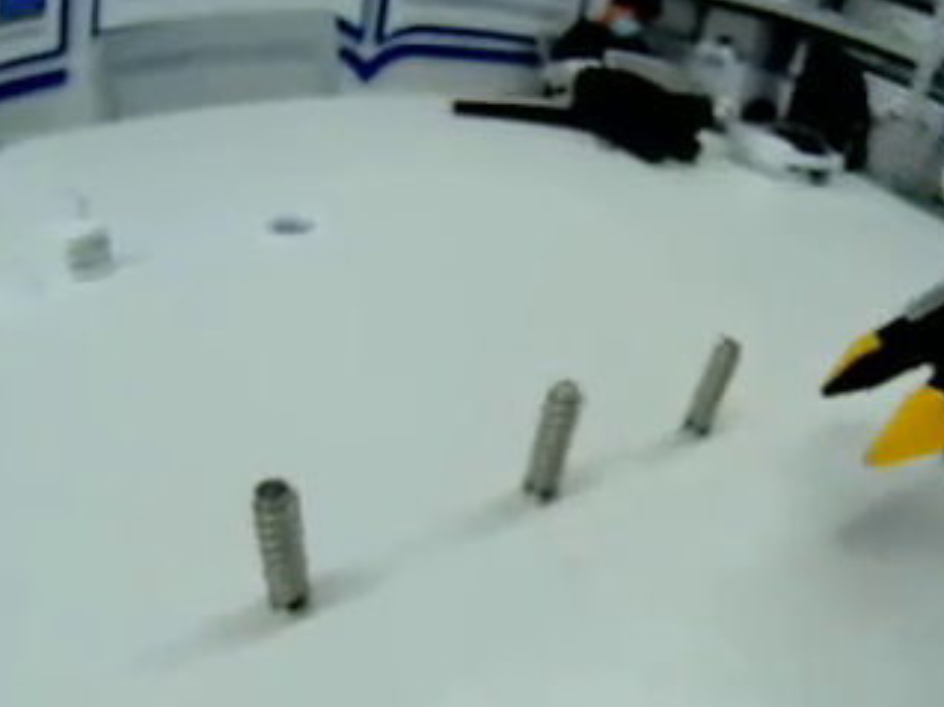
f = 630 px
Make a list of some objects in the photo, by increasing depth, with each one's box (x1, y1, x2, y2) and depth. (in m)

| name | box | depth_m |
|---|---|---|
| metal spring | [252, 478, 309, 612] | 0.179 |
| metal spring | [522, 380, 582, 502] | 0.252 |
| metal spring | [683, 336, 742, 437] | 0.343 |
| small white bottle | [689, 36, 751, 125] | 2.227 |

